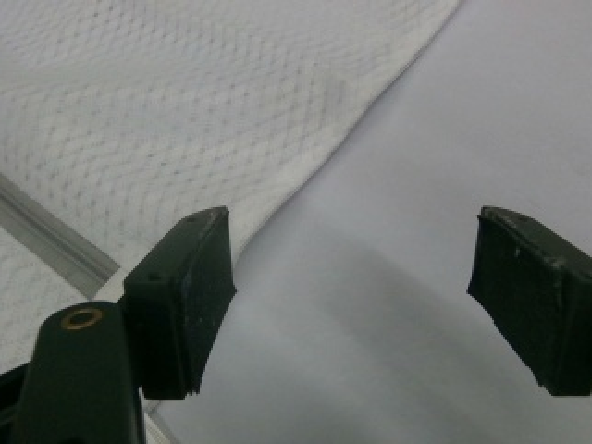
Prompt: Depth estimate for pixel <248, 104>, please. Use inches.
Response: Estimated at 6.6 inches.

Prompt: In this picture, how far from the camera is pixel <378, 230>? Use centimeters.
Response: The depth is 14.5 centimeters.

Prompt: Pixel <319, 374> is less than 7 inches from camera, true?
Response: Yes

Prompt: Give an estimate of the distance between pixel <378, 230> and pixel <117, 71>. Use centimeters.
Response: They're about 13.3 centimeters apart.

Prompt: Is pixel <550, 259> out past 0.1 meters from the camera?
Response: No

